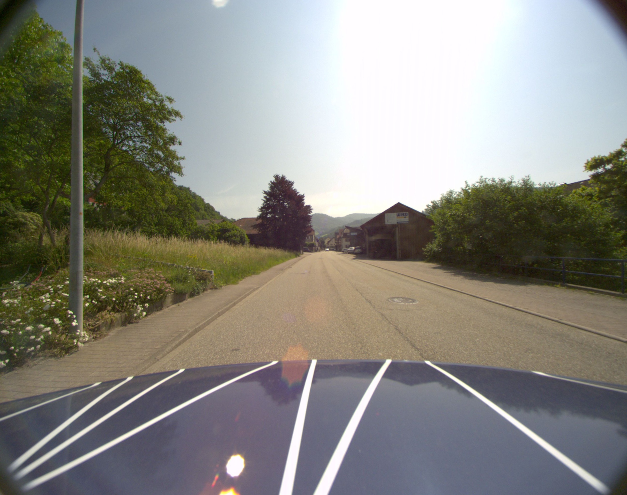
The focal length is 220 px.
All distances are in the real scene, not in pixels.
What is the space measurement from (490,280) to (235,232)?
36.7 meters

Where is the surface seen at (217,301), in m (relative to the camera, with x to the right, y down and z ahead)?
(-2.93, 1.56, 6.67)

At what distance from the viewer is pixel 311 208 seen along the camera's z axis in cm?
3968

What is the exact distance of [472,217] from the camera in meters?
12.1

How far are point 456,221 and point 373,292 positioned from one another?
12028 millimetres

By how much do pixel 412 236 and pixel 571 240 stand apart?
1874cm

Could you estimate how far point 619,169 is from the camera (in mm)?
18294

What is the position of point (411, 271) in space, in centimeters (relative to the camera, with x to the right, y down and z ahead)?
(665, 145, 1519)

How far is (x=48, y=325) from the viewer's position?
3.37 metres

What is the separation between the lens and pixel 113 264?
669 centimetres

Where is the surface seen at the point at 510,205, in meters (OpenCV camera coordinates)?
(11.45, -2.63, 12.89)

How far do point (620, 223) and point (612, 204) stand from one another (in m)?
1.97

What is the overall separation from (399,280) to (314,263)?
1256cm

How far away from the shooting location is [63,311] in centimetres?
334

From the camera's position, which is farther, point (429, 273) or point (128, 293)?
point (429, 273)

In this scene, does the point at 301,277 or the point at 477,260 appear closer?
the point at 301,277

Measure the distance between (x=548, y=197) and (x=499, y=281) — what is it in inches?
199

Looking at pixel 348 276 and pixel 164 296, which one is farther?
pixel 348 276

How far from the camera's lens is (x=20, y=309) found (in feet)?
12.2

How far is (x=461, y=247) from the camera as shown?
1911cm

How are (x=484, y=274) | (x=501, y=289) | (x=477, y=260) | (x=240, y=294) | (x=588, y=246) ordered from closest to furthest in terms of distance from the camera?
1. (x=240, y=294)
2. (x=501, y=289)
3. (x=588, y=246)
4. (x=484, y=274)
5. (x=477, y=260)

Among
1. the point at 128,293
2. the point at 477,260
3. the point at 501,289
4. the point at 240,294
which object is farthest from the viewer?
the point at 477,260

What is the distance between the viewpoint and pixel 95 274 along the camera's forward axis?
663cm
